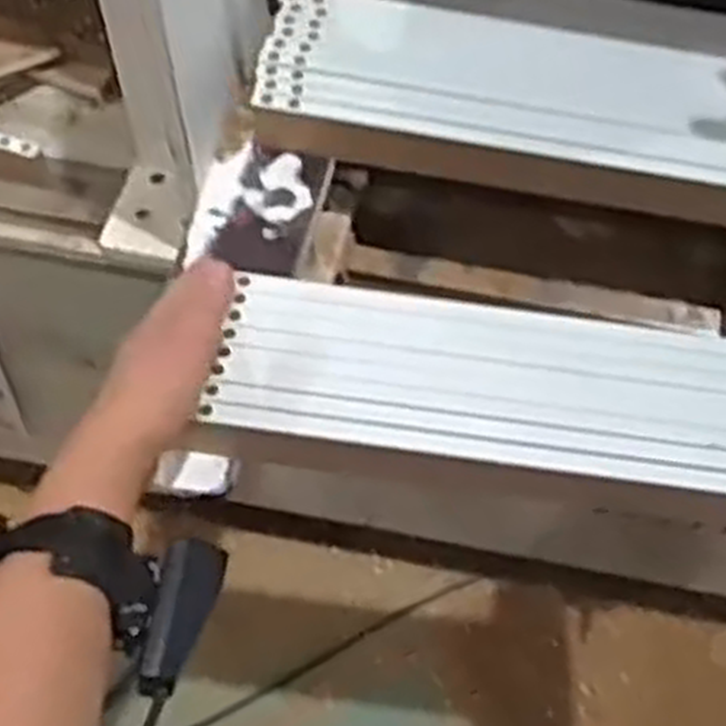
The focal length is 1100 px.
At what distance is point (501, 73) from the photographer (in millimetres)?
726

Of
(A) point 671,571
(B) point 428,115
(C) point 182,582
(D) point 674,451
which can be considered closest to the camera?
(C) point 182,582

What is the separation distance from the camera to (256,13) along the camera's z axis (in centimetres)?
77.4

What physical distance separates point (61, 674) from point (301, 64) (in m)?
0.449

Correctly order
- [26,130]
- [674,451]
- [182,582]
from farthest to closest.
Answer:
1. [26,130]
2. [674,451]
3. [182,582]

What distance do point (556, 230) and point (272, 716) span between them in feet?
2.112

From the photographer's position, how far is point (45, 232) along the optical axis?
857mm

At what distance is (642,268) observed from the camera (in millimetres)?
843

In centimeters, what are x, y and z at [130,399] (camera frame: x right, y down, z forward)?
(-11.1, 1.8, 53.9)

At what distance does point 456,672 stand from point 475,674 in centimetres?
2.1

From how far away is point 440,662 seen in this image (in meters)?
1.239

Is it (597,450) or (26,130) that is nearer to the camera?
(597,450)

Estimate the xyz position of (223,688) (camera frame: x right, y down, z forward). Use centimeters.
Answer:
(-15.4, 36.1, 123.0)

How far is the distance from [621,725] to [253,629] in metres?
0.425

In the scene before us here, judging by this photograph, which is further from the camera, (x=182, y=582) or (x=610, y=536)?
(x=610, y=536)

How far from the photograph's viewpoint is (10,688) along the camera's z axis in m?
0.428

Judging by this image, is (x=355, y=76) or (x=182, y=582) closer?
(x=182, y=582)

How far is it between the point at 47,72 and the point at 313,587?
0.632m

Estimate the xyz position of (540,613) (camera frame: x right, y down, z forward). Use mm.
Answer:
(202, 285, 1238)

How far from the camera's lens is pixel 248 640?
1257mm

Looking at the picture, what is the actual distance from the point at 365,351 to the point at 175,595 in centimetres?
18.2

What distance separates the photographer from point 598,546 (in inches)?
46.50

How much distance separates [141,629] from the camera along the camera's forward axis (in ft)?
1.653
